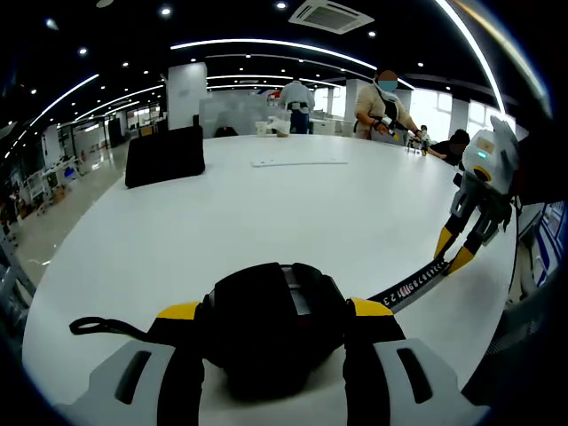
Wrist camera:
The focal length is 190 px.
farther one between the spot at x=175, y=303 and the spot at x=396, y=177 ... The spot at x=396, y=177.
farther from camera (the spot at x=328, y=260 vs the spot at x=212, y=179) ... The spot at x=212, y=179.
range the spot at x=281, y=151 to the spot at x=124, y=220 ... 22.3 inches.
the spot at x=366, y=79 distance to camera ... 171.6 inches.
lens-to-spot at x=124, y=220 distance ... 10.3 inches.
